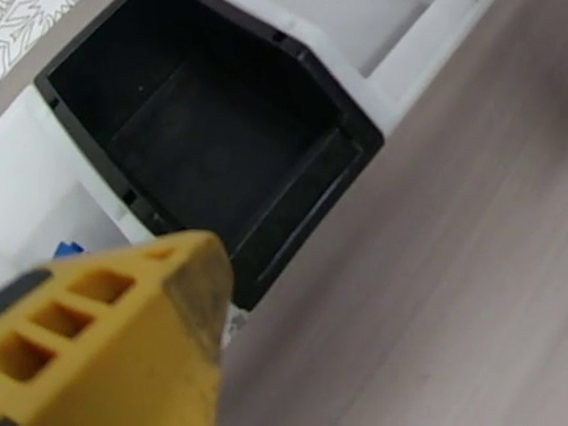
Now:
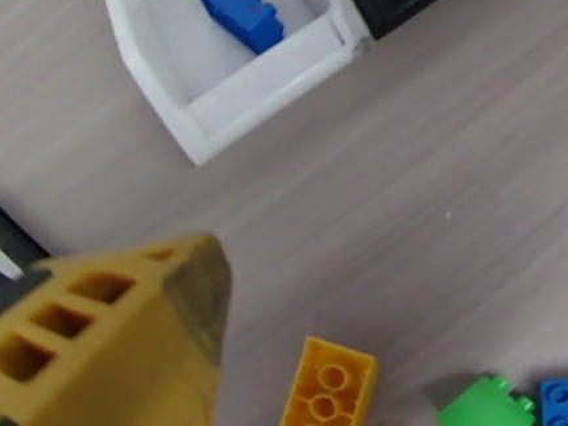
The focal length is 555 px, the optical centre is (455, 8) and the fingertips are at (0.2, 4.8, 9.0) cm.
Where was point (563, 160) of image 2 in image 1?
[489, 385]
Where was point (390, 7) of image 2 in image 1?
[253, 274]
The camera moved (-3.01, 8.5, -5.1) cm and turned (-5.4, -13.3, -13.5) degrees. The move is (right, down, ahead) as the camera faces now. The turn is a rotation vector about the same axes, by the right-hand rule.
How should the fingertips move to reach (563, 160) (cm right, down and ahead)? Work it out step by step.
Match in image 1: (489, 385)
Lens distortion: too large to triangulate
Depth by eye ≈ 27.7 cm
Right of the camera ≈ 5.6 cm
Down from the camera ≈ 7.9 cm
Offset = (right, down, depth) - fingertips = (5.6, 7.9, 27.7) - (0.2, 4.8, 9.0) = (5.4, 3.1, 18.7) cm
Would the fingertips close on that exact spot? no
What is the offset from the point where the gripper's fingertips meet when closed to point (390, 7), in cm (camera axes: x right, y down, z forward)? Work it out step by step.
Match in image 1: (253, 274)
Lens distortion: too large to triangulate
Depth by eye ≈ 30.2 cm
Right of the camera = (x - centre x) · depth / focal length = (390 - 455) · 30.2 / 555 = -3.5 cm
Down from the camera = (y - centre y) · depth / focal length = (7 - 8) · 30.2 / 555 = -0.1 cm
Offset = (right, down, depth) - fingertips = (-3.5, -0.1, 30.2) - (0.2, 4.8, 9.0) = (-3.7, -4.9, 21.2) cm
Would the fingertips close on that exact spot? no
